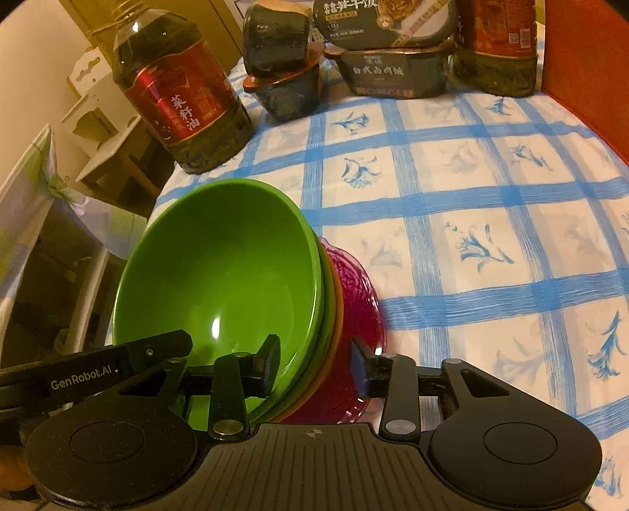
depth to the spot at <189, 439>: 0.050 m.
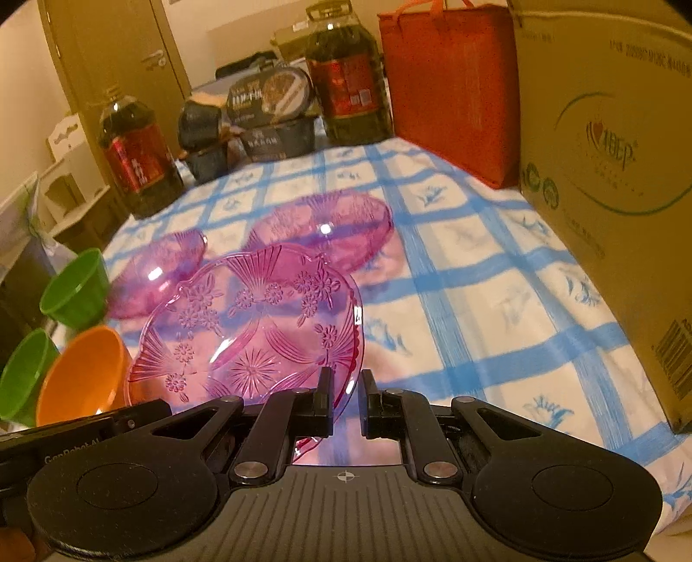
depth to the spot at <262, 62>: 1.060 m.
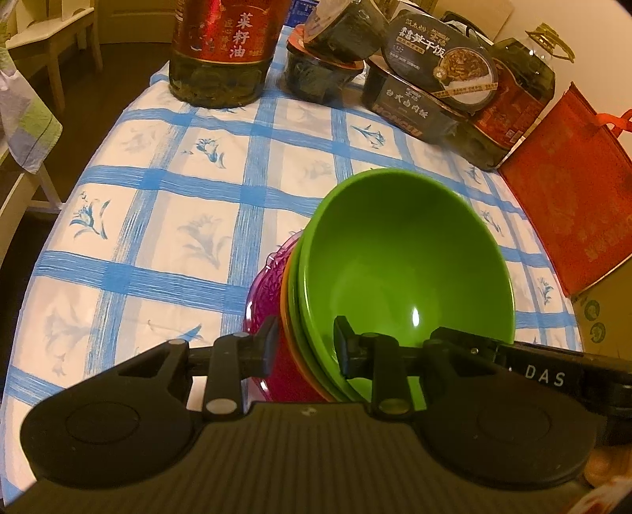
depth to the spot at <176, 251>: 0.249 m.
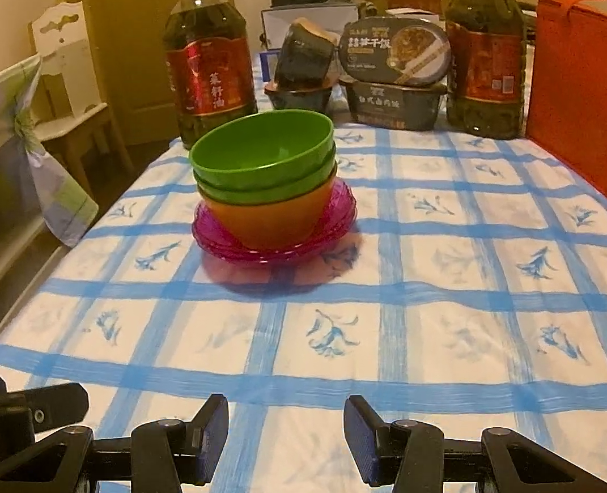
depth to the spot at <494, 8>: 0.602 m.
